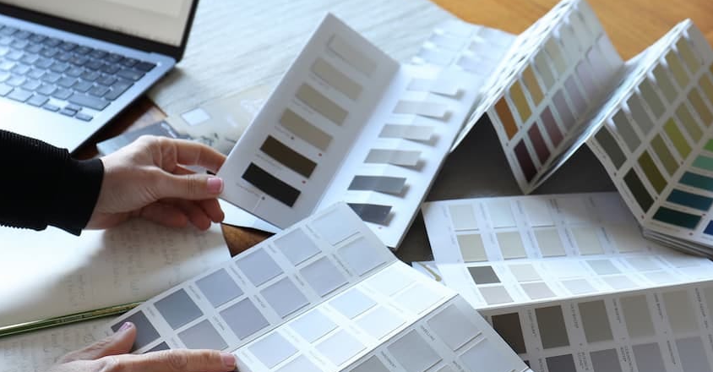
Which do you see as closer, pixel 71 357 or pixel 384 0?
pixel 71 357

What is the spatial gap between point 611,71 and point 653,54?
0.08 metres

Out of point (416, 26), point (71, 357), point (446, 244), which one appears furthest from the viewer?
point (416, 26)

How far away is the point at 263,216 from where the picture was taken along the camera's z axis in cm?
88

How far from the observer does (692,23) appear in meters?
1.06

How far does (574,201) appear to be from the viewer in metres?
0.94

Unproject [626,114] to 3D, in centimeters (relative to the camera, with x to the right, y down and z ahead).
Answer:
(32, -9, 91)

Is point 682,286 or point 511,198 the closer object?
point 682,286

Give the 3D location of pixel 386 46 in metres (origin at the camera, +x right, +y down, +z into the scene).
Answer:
(0.05, -0.23, 1.23)

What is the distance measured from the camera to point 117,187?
0.84 m

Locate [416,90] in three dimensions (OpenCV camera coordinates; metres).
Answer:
(0.08, -0.13, 1.04)

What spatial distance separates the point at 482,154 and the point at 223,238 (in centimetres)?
37

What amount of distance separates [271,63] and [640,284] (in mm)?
644

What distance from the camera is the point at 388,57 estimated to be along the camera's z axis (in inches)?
42.1

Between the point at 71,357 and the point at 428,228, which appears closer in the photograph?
the point at 71,357

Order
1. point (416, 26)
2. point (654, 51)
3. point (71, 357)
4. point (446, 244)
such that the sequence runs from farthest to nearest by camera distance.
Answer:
1. point (416, 26)
2. point (654, 51)
3. point (446, 244)
4. point (71, 357)

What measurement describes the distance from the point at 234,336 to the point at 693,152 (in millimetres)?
616

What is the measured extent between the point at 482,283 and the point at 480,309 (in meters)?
0.06

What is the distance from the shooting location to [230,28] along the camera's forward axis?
4.09 feet

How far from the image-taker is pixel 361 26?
1.27 m

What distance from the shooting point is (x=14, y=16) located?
3.65ft

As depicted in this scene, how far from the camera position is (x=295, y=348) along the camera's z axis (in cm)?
71

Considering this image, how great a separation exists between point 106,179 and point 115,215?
5 centimetres
